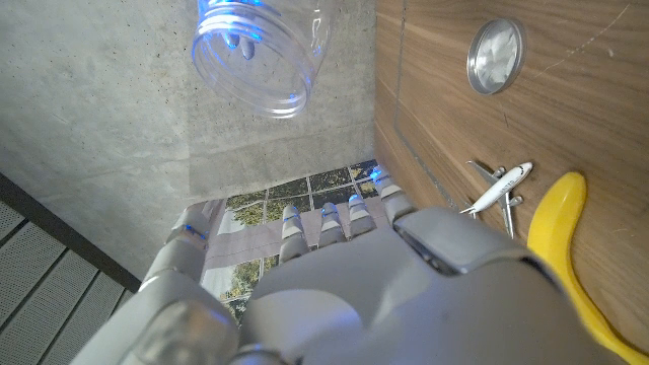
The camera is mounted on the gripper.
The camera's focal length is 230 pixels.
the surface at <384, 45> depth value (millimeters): 694
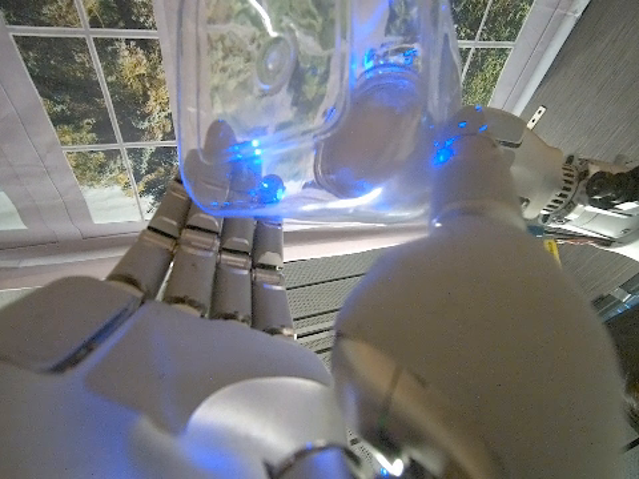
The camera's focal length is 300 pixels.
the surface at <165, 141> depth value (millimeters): 642
